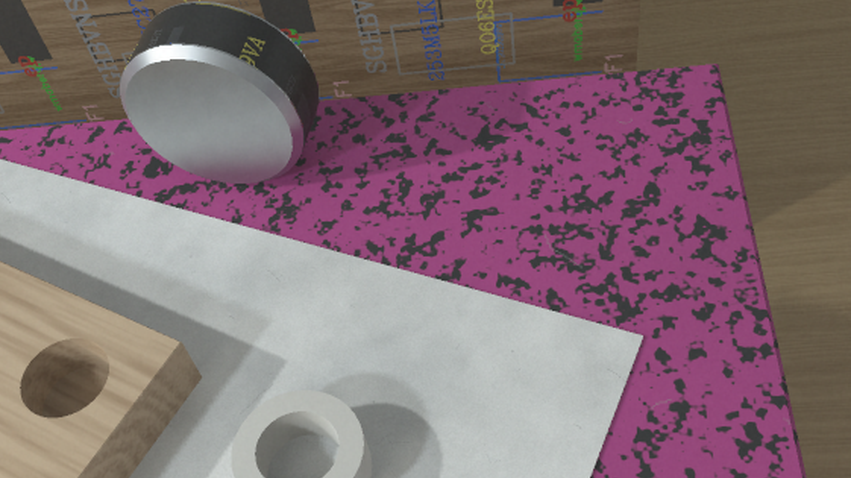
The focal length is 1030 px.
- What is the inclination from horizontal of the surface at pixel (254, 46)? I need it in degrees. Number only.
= 39
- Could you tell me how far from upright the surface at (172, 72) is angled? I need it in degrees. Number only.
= 0
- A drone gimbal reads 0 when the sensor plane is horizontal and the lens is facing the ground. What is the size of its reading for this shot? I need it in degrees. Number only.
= 39
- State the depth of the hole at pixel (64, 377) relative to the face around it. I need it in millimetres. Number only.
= 21
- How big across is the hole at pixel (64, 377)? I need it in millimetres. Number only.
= 37
